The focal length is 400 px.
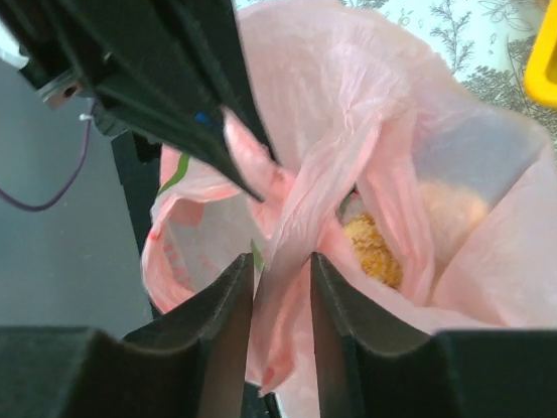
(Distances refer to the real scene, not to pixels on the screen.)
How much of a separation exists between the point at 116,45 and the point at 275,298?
0.326 ft

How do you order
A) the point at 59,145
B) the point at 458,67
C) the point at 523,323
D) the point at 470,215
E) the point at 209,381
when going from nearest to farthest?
the point at 209,381
the point at 523,323
the point at 470,215
the point at 458,67
the point at 59,145

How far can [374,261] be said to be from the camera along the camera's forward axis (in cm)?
27.7

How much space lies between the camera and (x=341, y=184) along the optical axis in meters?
0.153

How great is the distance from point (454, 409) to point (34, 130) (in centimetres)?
70.6

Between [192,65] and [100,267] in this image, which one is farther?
[100,267]

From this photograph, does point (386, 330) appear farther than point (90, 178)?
No

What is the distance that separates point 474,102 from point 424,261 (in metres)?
0.121

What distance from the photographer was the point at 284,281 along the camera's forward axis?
0.150 meters

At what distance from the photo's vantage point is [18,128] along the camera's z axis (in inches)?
24.68

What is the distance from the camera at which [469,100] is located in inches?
10.77

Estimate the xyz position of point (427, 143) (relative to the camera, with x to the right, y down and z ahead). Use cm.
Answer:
(10.2, -4.5, 27.0)

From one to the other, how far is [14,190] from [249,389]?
0.491 metres

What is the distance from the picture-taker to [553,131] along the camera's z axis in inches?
11.66

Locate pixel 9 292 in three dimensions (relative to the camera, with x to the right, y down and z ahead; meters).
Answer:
(-0.414, 0.129, 0.610)

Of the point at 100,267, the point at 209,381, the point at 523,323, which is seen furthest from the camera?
the point at 100,267

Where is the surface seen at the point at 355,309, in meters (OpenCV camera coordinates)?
(0.018, 0.023, 0.091)

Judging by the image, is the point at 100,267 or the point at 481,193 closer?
the point at 481,193

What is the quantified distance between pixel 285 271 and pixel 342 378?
8.5 centimetres

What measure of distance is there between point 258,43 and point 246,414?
1.150ft

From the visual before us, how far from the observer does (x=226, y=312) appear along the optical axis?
0.088 metres

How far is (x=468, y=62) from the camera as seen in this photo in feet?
1.075

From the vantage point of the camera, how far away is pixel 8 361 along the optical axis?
33 mm
